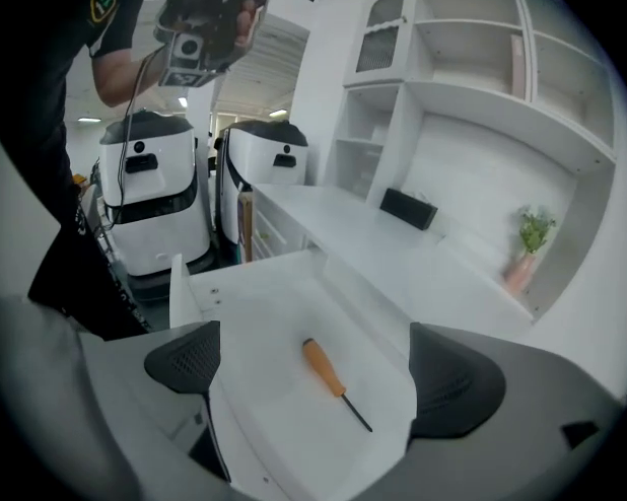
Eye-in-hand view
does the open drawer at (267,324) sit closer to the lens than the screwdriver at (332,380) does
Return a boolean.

False

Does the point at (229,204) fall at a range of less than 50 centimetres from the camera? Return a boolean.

False

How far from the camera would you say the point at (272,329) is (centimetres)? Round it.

26 centimetres.

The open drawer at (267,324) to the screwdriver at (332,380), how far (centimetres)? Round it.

15 centimetres.

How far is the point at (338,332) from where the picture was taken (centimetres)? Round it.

28 centimetres.

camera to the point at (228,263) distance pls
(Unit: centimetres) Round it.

111 centimetres.

